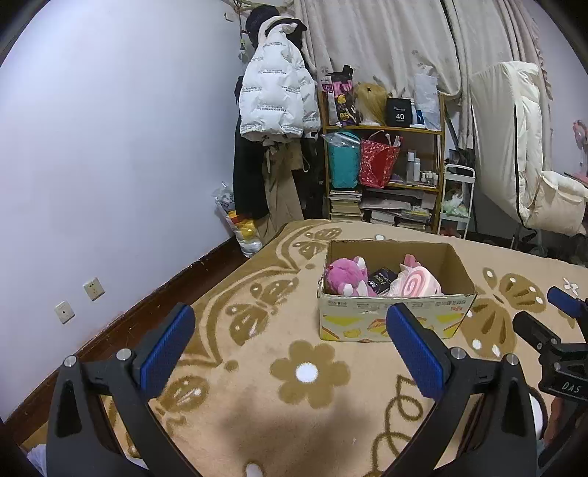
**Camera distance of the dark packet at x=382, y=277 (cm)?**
39 cm.

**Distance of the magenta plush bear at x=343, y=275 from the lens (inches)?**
12 in.

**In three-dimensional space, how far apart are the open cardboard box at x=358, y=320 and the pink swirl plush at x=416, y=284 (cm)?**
11 cm.

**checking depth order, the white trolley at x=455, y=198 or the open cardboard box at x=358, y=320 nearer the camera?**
The open cardboard box.

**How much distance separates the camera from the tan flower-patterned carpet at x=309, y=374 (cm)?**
29 cm.

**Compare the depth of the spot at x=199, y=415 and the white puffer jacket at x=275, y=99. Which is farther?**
The white puffer jacket at x=275, y=99.

